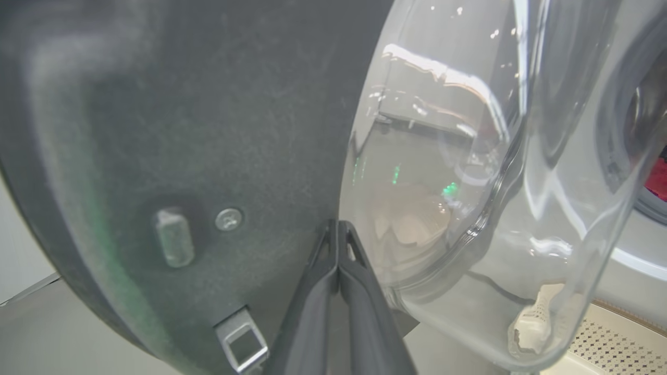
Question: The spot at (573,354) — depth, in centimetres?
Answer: 40.7 cm.

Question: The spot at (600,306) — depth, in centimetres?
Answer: 35.9 cm.

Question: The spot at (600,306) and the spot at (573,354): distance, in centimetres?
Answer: 11.5 cm.

